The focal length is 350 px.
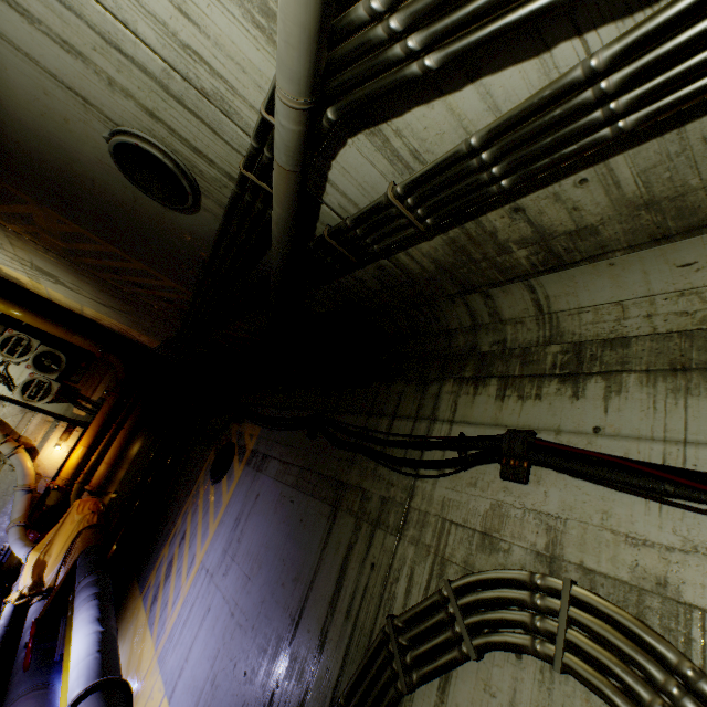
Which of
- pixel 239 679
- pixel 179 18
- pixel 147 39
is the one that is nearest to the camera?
pixel 179 18

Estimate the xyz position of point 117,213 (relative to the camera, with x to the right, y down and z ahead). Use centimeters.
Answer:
(-293, -174, 439)

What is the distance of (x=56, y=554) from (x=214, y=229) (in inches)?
375

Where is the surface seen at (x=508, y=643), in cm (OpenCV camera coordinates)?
(93, 174, 212)

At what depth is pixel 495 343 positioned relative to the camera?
338 centimetres

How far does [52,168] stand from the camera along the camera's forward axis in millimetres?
3969

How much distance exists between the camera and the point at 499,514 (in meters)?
2.60

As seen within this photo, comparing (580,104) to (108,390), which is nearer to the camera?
(580,104)

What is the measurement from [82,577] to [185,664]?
9.19ft

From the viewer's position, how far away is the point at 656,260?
2338mm

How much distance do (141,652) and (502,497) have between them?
6657mm

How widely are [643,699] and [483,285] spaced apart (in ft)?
8.96

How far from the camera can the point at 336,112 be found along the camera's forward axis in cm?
205

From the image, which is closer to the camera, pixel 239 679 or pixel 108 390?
pixel 239 679

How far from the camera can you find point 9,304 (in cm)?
1005

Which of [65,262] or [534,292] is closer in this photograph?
[534,292]

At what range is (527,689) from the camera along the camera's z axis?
202cm

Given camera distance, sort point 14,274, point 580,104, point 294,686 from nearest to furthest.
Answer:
point 580,104 < point 294,686 < point 14,274

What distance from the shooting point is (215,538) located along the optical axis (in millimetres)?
5734

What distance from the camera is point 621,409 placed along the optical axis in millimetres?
2346

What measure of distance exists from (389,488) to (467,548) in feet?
3.28

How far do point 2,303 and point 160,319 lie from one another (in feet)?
18.4

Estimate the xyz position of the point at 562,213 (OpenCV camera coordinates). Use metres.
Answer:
(1.36, -0.91, 2.30)
